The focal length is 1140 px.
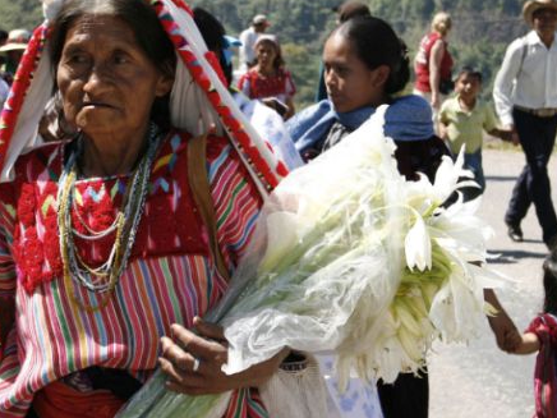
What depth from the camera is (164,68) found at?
2.72 m

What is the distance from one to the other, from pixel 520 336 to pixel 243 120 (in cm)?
156

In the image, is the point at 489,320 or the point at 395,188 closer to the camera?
the point at 395,188

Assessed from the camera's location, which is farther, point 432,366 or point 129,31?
point 432,366

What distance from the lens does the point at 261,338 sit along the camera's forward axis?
246 cm

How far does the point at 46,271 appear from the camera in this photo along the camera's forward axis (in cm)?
262

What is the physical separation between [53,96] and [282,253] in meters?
0.75

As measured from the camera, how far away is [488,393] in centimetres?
621

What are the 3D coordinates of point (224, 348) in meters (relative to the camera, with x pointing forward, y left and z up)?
(2.47, 0.12, -0.30)

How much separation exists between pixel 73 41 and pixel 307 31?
2919 inches

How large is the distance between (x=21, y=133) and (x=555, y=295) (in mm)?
2249

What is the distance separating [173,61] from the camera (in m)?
2.73

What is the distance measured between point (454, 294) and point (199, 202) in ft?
2.01

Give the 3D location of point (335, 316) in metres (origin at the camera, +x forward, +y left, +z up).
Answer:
(2.48, -0.12, -0.23)

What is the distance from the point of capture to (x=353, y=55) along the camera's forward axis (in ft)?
13.6

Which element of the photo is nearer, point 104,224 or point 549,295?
point 104,224

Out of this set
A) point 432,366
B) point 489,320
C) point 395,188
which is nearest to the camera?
point 395,188

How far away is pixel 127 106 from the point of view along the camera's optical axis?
2.63 meters

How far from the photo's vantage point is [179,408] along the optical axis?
2.52m

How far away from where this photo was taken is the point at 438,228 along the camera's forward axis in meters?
2.57

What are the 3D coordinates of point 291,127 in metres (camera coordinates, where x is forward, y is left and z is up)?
(4.37, -0.05, 0.31)

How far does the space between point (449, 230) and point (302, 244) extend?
33 centimetres

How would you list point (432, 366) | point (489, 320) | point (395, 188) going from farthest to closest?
point (432, 366) > point (489, 320) > point (395, 188)
